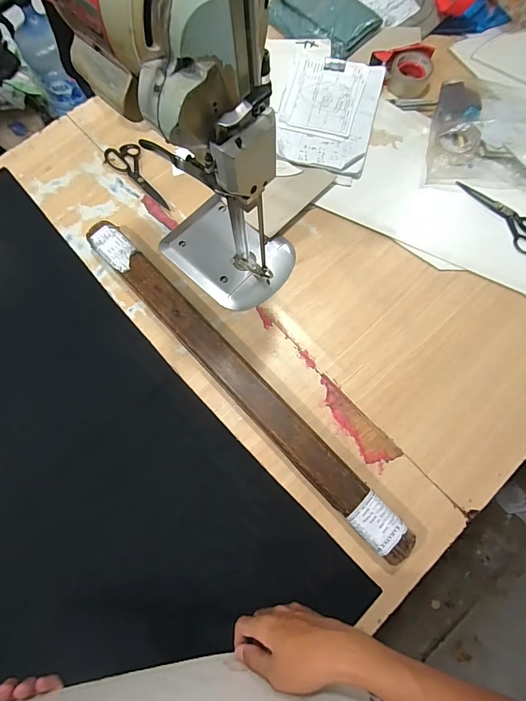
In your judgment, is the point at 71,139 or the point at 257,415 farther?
the point at 71,139

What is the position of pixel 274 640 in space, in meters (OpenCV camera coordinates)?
(0.013, 0.327, 0.406)

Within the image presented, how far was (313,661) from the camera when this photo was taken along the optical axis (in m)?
0.375

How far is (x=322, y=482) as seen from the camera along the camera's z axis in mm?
572

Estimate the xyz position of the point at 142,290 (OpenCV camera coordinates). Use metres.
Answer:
(-0.227, -0.113, 0.675)

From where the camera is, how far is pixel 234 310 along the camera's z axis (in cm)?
72.2

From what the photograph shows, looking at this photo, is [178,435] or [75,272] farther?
[75,272]

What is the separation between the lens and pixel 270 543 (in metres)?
0.603

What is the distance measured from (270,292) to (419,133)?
513 millimetres

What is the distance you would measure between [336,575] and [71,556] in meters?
0.416

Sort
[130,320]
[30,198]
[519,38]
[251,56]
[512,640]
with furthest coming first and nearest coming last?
[512,640], [519,38], [30,198], [130,320], [251,56]

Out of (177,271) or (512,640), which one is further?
(512,640)

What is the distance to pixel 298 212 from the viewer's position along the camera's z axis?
0.740 m

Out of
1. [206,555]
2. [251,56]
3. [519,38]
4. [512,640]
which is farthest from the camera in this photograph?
[512,640]

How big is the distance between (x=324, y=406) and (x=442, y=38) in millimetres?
994

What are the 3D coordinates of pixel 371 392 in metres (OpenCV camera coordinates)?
(0.199, 0.077, 0.660)

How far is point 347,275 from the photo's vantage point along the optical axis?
726mm

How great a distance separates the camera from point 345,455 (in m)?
0.629

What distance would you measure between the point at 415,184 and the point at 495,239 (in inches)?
8.01

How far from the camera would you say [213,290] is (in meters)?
0.728

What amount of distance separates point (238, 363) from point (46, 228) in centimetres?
53.1

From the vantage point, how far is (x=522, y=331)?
677mm

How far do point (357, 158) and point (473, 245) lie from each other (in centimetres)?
31.1
